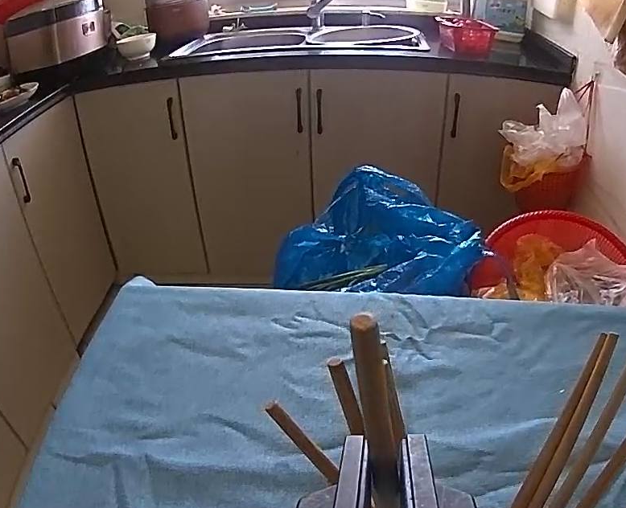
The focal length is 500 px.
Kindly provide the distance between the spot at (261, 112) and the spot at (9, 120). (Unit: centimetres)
69.3 centimetres.
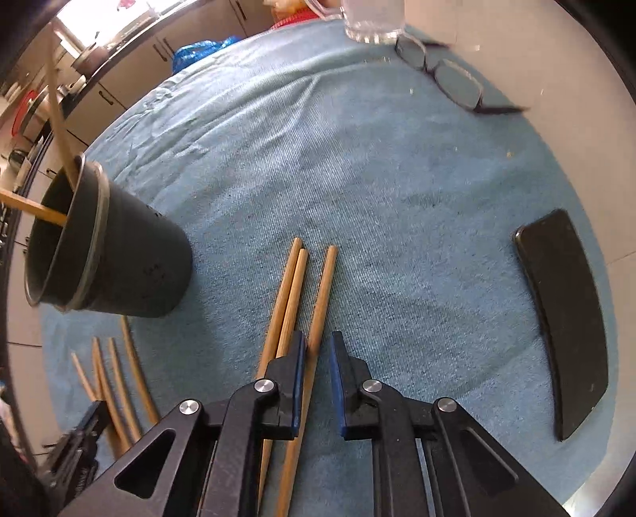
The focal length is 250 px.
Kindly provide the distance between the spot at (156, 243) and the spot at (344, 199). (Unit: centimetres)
11.6 centimetres.
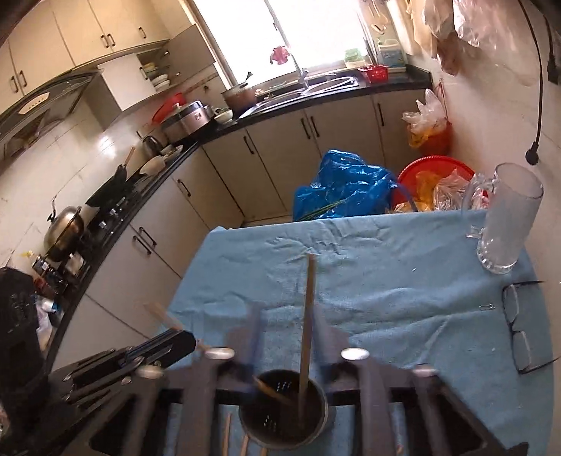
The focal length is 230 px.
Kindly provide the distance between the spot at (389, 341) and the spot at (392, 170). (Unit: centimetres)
122.1 centimetres.
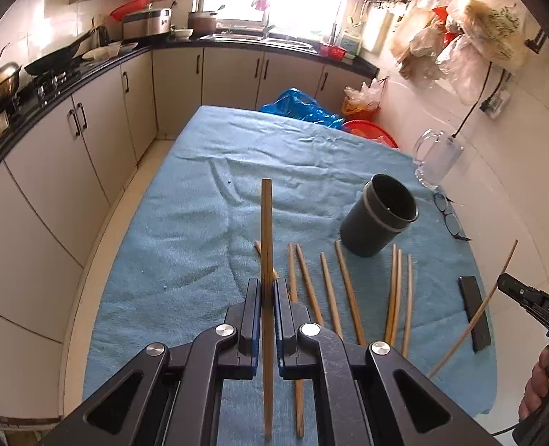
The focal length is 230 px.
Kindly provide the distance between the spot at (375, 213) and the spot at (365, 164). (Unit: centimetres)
27.2 centimetres.
